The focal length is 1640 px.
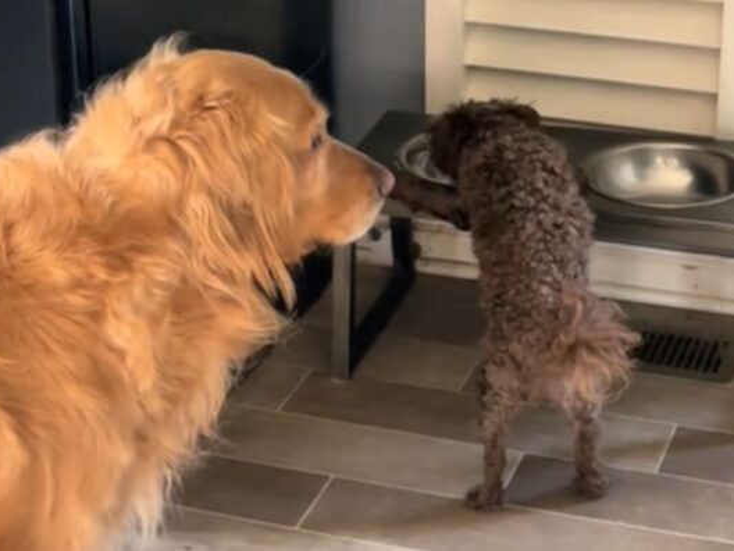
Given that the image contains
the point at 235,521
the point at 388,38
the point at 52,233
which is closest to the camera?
the point at 52,233

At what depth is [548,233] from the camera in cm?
245

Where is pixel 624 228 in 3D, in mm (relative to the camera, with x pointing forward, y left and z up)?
(2669, -420, 76)

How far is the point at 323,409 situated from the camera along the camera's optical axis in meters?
2.84

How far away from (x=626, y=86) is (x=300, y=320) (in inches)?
29.7

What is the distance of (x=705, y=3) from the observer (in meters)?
2.87

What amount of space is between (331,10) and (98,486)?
5.41ft

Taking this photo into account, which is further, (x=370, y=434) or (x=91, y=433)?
(x=370, y=434)

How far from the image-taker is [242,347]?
1739 mm

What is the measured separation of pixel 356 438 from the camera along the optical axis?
2.75 metres

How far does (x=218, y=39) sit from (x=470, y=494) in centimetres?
86

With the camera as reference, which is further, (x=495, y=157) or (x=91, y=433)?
(x=495, y=157)

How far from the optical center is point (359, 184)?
1.88m

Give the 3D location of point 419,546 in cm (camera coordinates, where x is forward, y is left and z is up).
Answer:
(246, -8, -41)

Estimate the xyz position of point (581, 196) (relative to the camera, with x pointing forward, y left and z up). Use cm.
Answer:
(258, -34, 12)

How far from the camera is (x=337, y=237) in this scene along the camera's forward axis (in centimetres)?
187

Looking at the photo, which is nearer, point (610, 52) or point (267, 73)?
point (267, 73)

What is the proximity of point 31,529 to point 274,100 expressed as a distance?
49 centimetres

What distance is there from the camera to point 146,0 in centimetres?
253

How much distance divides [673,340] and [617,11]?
61cm

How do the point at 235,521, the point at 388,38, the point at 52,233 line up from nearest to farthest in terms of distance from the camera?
1. the point at 52,233
2. the point at 235,521
3. the point at 388,38

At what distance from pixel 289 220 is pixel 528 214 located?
846mm

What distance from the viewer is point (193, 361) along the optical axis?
171 centimetres
